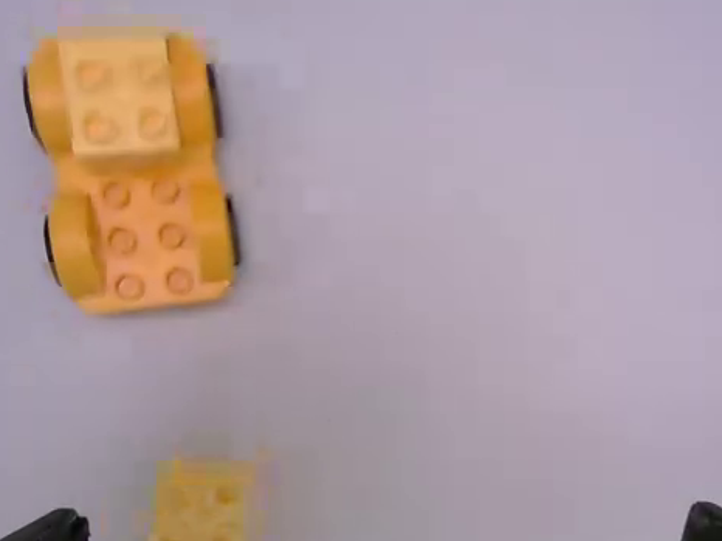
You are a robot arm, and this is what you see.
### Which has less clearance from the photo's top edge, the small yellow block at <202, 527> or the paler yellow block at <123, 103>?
the paler yellow block

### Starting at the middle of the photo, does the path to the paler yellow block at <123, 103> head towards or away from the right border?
away from

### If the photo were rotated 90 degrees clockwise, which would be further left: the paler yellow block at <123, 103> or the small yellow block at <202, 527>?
the small yellow block

